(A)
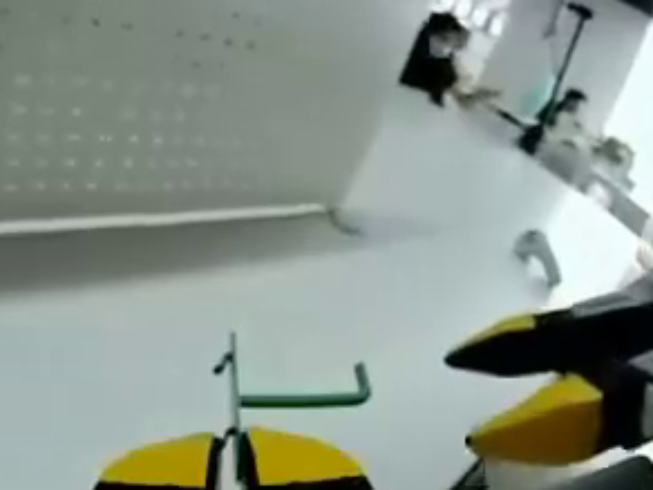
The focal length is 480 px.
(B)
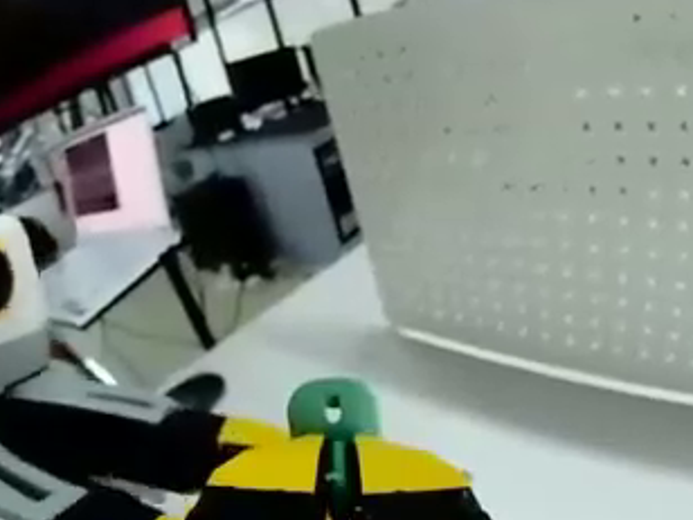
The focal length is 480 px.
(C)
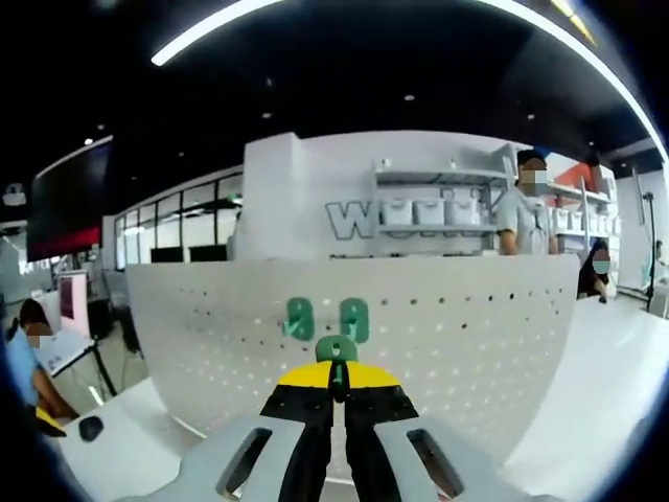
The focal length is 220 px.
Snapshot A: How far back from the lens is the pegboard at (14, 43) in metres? About 0.275 m
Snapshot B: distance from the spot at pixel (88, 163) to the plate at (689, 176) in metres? About 0.979 m
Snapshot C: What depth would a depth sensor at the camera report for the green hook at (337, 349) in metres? About 0.124 m
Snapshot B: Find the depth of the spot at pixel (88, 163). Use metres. About 0.859 m
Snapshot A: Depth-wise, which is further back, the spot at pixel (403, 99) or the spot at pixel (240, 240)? The spot at pixel (403, 99)
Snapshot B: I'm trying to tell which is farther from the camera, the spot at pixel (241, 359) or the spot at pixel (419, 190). The spot at pixel (241, 359)
